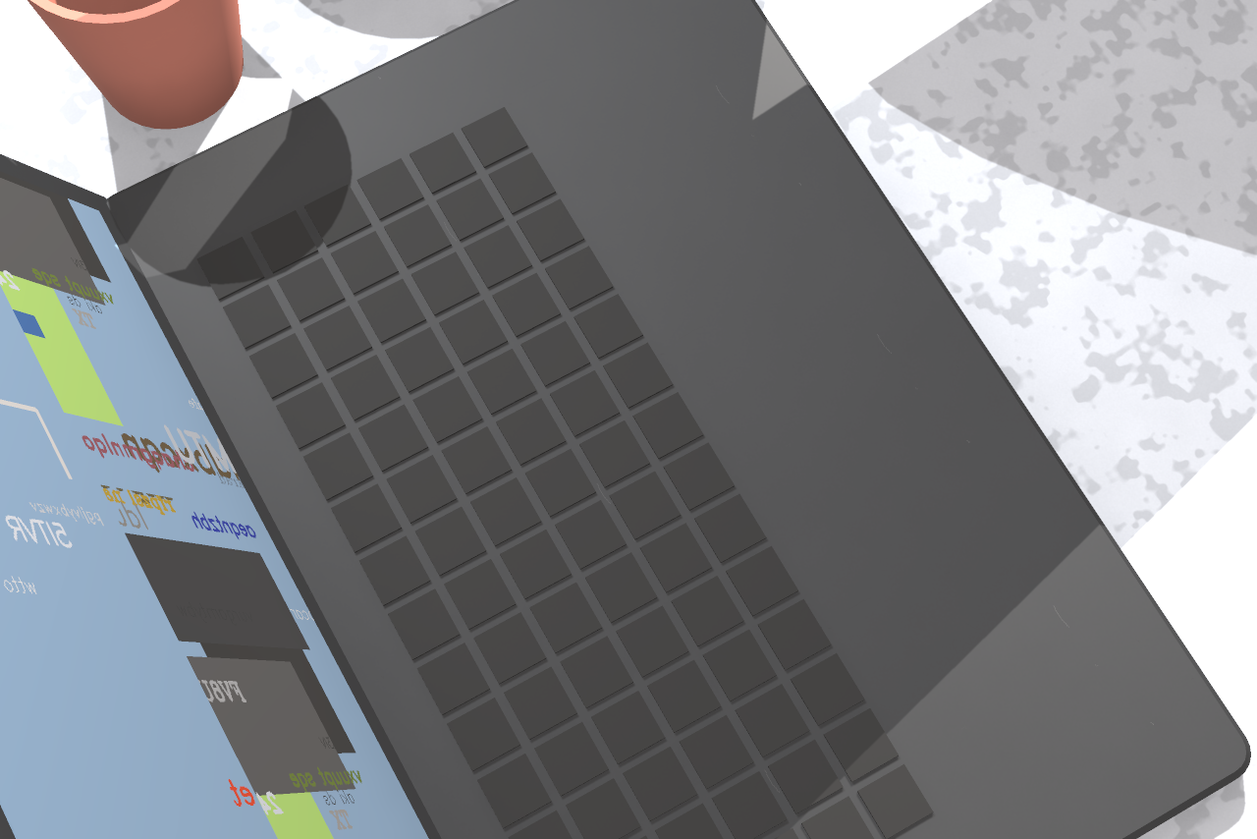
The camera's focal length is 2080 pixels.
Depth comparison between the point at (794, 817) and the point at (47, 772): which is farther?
the point at (794, 817)
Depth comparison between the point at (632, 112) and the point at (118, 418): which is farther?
the point at (632, 112)
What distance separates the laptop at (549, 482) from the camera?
roughly 63.7 centimetres
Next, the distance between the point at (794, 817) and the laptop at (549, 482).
roughly 12.5 centimetres
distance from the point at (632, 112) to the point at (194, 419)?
roughly 17.4 centimetres
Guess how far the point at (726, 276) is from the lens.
roughly 66.2 centimetres
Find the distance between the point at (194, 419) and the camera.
roughly 62.7 centimetres
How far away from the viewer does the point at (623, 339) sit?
roughly 65.3 centimetres
